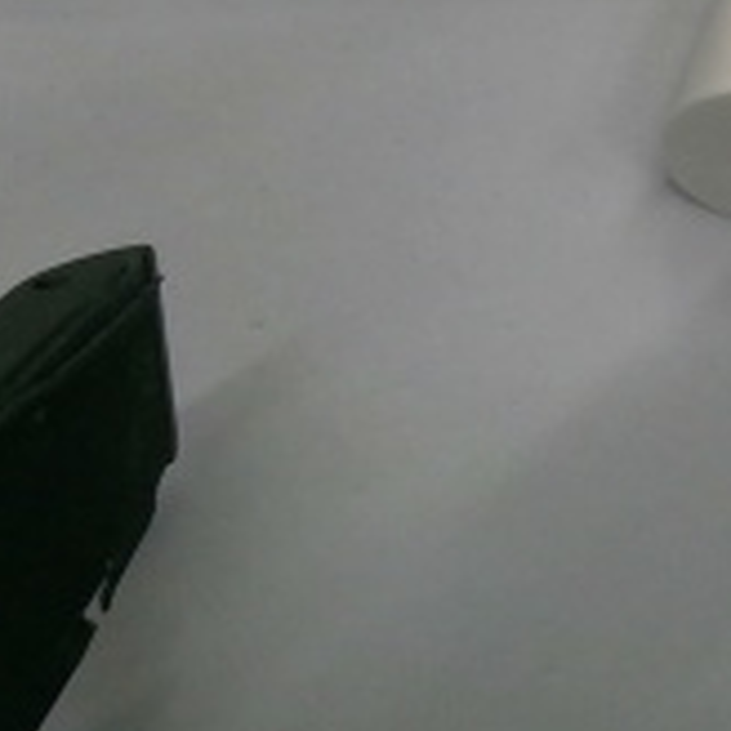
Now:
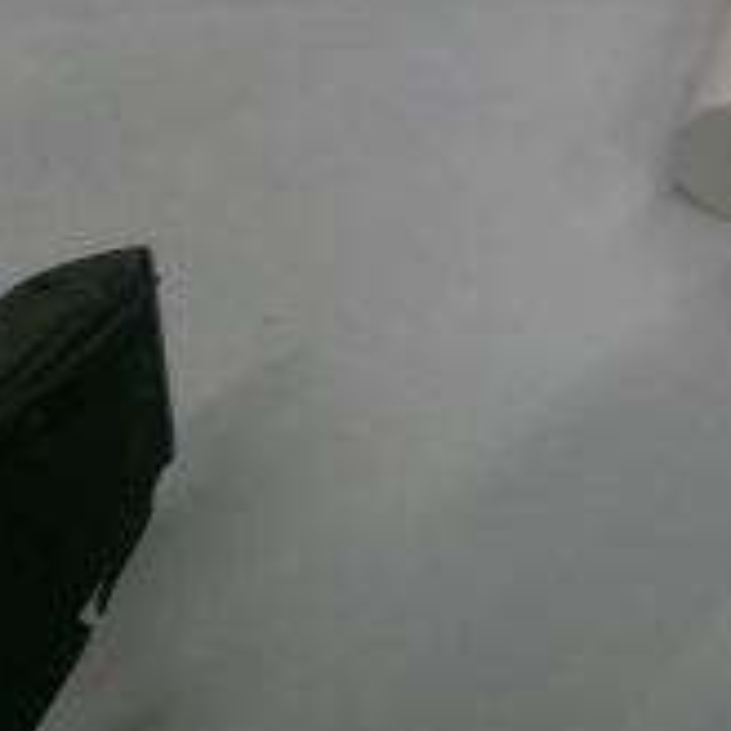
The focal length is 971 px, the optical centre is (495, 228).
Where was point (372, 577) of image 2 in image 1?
[367, 583]
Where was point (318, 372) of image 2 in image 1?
[309, 375]
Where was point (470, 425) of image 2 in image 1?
[464, 426]
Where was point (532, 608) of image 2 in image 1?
[532, 611]
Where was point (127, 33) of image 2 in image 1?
[108, 36]
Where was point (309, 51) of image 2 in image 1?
[295, 52]
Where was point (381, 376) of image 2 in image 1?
[373, 378]
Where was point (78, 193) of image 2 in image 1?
[60, 199]
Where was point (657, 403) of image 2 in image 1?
[654, 400]
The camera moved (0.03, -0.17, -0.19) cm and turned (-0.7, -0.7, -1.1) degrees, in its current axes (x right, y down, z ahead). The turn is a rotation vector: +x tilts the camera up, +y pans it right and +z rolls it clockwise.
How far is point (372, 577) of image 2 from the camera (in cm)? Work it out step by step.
In image 1: (367, 583)
Lens distortion: small
Corrected for the turn = (367, 583) rotated by (0.7, 0.7, 1.1) degrees = (373, 567)
Disparity in y = 567 − 577 = -10 px
Pixels from centre = 567 − 228 = 339 px
Depth = (focal length × move down − pixels from centre × move ahead) / disparity = (971 × (-0.17) − 339 × (-0.19)) / (-10) = (-165.07 − (-64.41)) / (-10) = -100.66 / (-10) = 10.1 cm
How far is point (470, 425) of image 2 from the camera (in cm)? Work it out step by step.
In image 1: (464, 426)
Lens distortion: small
Corrected for the turn = (464, 426) rotated by (0.7, 0.7, 1.1) degrees = (472, 413)
Disparity in y = 413 − 425 = -12 px
Pixels from centre = 413 − 228 = 185 px
Depth = (focal length × move down − pixels from centre × move ahead) / disparity = (971 × (-0.17) − 185 × (-0.19)) / (-12) = (-165.07 − (-35.15)) / (-12) = -129.92 / (-12) = 10.8 cm
